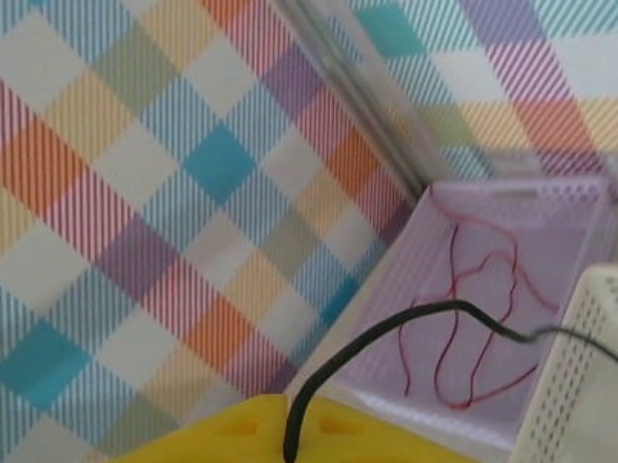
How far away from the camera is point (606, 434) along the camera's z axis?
609mm

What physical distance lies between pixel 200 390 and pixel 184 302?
0.446 feet

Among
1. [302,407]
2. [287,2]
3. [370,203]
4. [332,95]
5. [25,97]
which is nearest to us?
[302,407]

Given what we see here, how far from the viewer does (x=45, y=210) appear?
2.332ft

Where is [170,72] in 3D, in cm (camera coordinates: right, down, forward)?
(-18.3, -21.1, 78.1)

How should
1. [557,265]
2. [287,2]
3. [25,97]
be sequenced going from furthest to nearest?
[287,2] > [557,265] > [25,97]

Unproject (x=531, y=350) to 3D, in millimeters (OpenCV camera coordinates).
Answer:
(256, 136, 715)

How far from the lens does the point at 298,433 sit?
7.9cm

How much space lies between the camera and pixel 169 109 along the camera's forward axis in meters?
0.787

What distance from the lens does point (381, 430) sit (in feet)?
0.261

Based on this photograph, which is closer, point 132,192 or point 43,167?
point 43,167

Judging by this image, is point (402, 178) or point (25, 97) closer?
point (25, 97)

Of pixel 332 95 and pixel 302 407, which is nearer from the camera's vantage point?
pixel 302 407

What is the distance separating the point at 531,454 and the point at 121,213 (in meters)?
0.539

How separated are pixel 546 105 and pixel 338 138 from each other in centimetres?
33.0

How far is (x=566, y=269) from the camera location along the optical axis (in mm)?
763

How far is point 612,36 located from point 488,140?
27.2 centimetres

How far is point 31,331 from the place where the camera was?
724mm

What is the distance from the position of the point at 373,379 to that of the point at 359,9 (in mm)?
497

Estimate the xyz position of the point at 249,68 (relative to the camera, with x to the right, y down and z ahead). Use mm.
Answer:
(-86, -235, 851)

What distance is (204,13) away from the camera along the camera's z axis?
31.39 inches

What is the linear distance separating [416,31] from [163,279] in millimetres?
473

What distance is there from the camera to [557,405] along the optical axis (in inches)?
23.95
